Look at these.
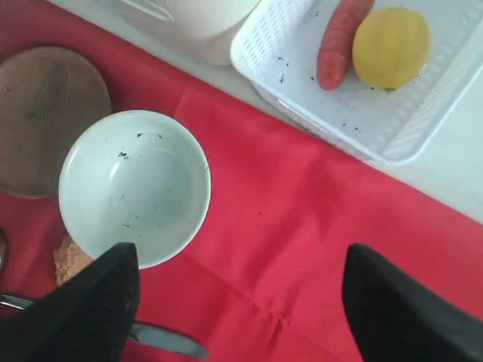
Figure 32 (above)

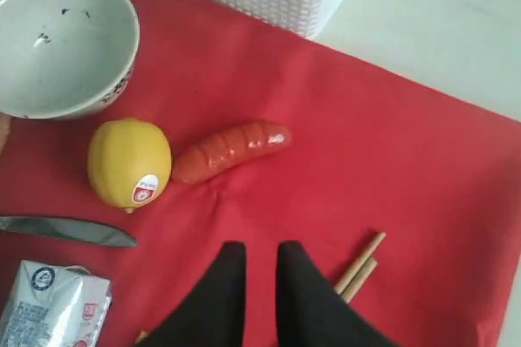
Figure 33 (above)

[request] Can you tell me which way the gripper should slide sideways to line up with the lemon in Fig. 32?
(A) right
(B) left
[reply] A
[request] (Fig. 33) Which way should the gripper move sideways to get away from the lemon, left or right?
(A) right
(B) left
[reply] A
